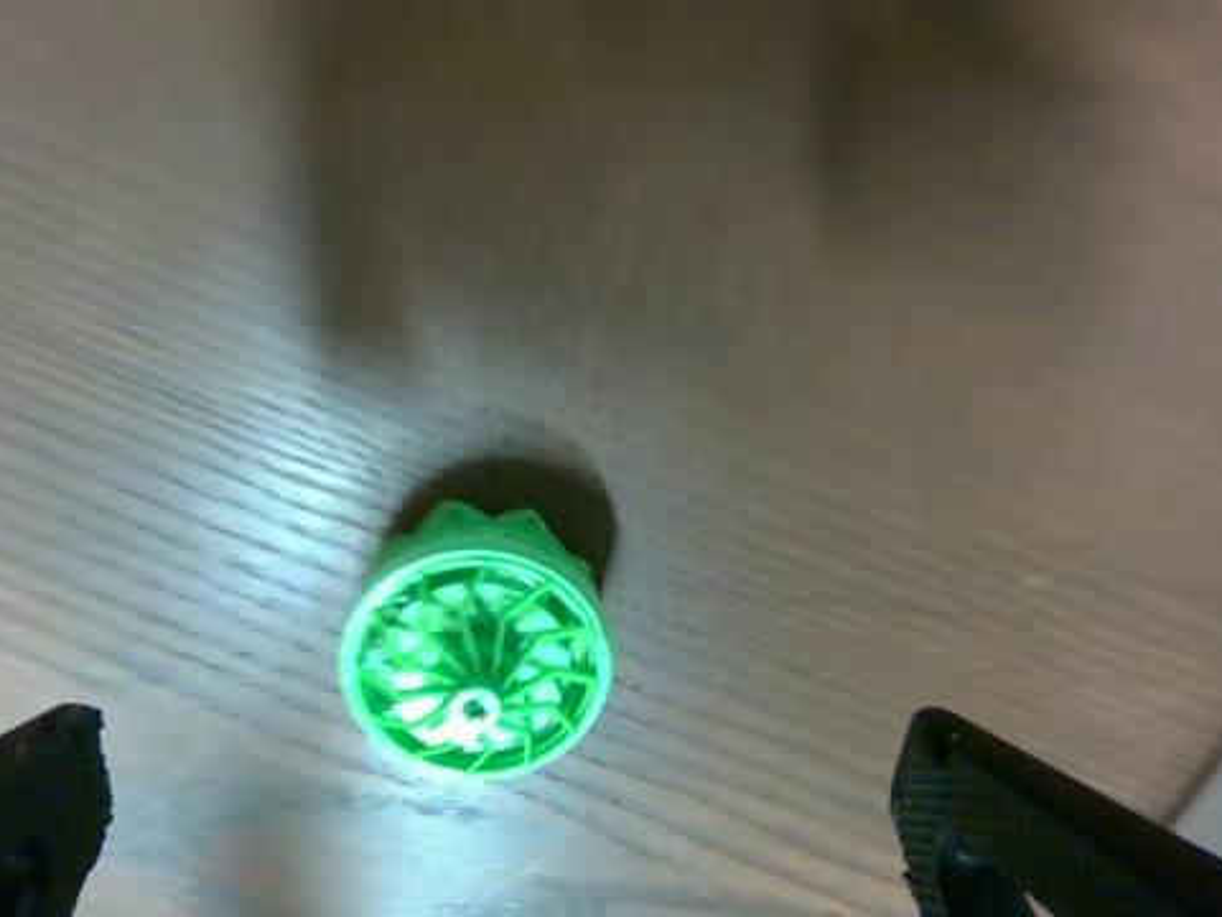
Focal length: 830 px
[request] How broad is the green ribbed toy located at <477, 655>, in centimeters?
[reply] Approximately 4.9 centimeters.
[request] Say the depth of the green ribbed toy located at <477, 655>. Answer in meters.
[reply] Approximately 0.149 meters.
